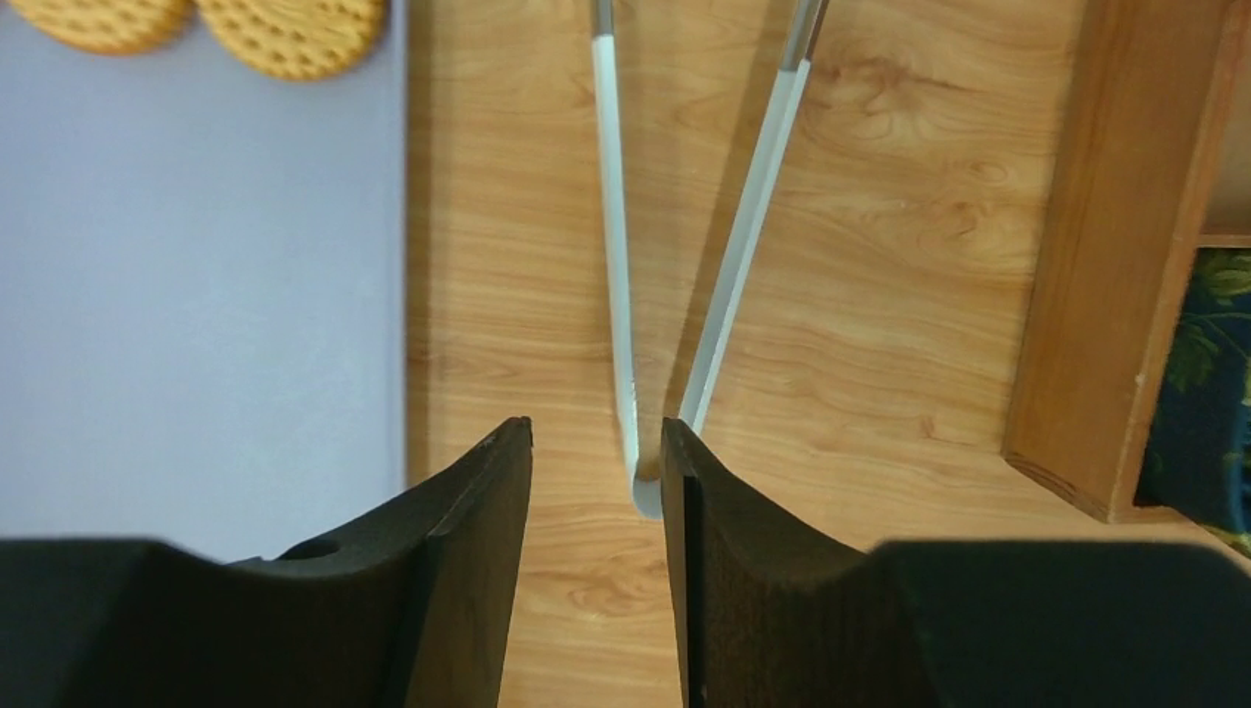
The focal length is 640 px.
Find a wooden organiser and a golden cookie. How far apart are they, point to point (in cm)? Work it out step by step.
Wooden organiser: at (1152, 161), depth ≈ 18.1 cm
Golden cookie: at (301, 40), depth ≈ 17.2 cm
Difference in the image plane ≈ 24.3 cm
Depth difference = 18.1 − 17.2 = 0.9 cm
Total distance = √(difference in the image plane² + depth difference²) = √(24.3² + 0.9²) = 24.3 cm
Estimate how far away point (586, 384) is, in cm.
21.8
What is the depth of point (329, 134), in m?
0.186
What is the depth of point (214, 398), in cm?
20.2
